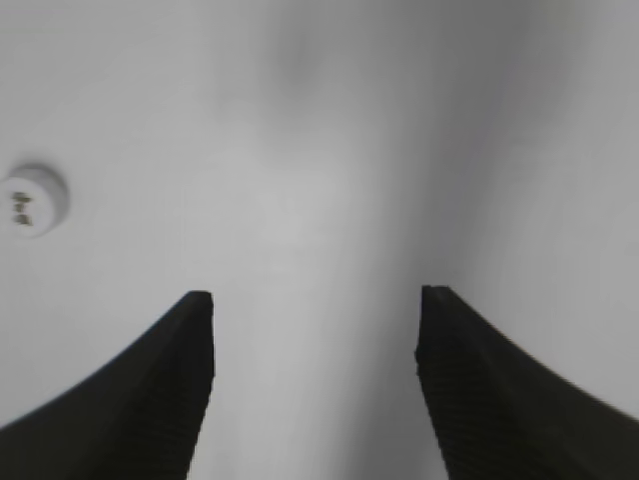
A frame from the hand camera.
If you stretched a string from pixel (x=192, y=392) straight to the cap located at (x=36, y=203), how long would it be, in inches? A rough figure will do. 6
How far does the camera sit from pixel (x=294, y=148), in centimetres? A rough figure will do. 21
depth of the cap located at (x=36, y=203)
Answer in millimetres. 222
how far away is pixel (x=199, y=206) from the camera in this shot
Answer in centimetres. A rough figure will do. 23
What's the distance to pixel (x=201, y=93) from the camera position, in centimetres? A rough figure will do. 21
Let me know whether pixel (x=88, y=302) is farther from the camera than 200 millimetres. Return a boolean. True
